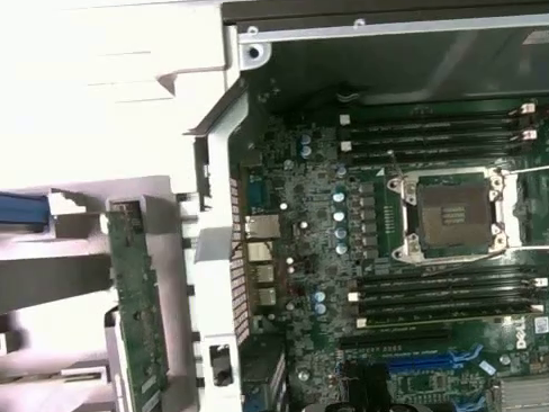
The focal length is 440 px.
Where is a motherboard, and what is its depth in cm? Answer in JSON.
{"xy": [435, 244], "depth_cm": 35.5}
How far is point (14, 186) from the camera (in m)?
0.369
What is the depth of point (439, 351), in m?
0.359
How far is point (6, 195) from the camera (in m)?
0.289
